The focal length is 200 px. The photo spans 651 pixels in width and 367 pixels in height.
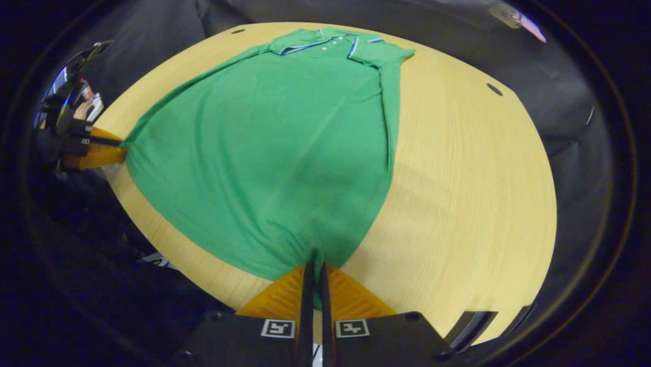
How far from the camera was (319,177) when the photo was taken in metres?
0.171

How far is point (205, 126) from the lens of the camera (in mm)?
201

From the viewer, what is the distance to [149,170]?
0.549 ft

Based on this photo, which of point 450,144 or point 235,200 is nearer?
point 235,200

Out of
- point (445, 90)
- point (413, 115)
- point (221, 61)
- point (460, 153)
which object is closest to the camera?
point (460, 153)

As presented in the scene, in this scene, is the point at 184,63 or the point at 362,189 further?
the point at 184,63

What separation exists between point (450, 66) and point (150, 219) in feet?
2.198

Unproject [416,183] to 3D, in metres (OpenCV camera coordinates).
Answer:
(0.086, 0.000, 0.171)

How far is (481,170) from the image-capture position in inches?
7.10

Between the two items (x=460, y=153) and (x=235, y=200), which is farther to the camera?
(x=460, y=153)

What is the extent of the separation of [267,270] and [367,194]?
0.108 metres

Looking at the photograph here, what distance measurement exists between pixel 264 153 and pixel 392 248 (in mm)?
151

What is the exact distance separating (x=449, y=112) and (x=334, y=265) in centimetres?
27.4

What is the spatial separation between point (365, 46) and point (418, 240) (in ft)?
1.463

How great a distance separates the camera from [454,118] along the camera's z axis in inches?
8.77

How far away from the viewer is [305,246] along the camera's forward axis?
0.142 metres

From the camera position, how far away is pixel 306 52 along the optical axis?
0.994ft

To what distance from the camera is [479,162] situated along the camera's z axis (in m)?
0.186

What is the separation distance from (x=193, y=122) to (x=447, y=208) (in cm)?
31.5

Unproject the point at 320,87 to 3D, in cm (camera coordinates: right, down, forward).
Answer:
(-0.5, -14.9, 24.0)

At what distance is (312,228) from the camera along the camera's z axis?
14.9cm

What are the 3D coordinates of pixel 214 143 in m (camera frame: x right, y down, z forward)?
(-0.121, -0.050, 0.188)

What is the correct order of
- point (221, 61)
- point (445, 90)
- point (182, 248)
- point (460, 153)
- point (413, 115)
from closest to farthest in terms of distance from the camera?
1. point (182, 248)
2. point (460, 153)
3. point (413, 115)
4. point (445, 90)
5. point (221, 61)
